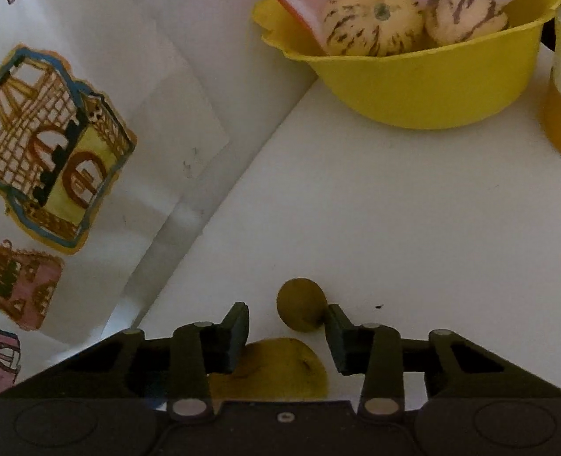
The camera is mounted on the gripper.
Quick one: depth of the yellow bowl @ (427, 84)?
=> 14.8 cm.
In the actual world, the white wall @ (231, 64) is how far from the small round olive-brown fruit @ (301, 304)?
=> 17.8 cm.
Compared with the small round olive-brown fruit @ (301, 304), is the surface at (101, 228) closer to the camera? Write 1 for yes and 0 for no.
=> 0
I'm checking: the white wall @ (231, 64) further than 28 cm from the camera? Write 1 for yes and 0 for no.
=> 0
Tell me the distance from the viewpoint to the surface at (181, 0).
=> 16.8 cm.
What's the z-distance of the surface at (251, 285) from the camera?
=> 20.9 cm.
